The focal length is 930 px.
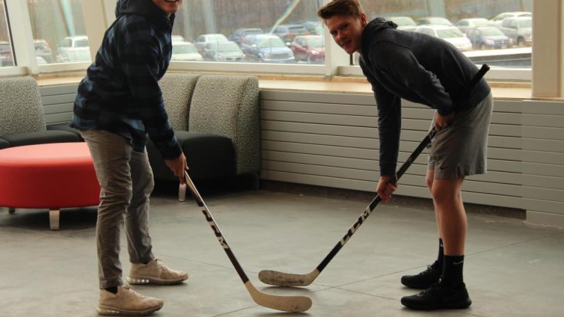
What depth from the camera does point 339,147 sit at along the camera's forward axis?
668 cm

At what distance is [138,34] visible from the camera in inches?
148

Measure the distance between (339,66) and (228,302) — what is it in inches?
146

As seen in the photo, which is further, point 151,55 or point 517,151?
point 517,151

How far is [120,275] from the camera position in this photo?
4011 mm

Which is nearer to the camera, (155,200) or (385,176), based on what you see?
(385,176)

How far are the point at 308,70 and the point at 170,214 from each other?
6.58ft

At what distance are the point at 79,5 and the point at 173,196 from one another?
3.18 m

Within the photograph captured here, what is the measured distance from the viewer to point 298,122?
6.96m

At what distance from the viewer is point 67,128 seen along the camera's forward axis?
8065mm

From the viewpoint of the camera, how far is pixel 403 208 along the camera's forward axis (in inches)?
246

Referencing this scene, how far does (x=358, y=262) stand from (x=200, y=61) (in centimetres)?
429

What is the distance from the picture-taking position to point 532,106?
5.47 metres

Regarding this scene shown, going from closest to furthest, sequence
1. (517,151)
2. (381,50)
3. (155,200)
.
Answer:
(381,50) < (517,151) < (155,200)

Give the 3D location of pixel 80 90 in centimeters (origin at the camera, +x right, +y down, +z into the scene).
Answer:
(-87, -29, 399)

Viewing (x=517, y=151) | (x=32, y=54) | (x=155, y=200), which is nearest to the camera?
(x=517, y=151)

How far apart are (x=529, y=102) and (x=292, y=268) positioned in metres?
1.82

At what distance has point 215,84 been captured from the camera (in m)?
7.32

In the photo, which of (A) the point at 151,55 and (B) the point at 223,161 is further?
(B) the point at 223,161

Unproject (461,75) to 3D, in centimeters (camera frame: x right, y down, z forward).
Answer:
(74, -34, 380)

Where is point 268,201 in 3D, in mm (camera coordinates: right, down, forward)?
(-96, 314, 6760)

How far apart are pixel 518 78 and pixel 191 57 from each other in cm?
354

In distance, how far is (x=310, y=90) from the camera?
6.84 meters
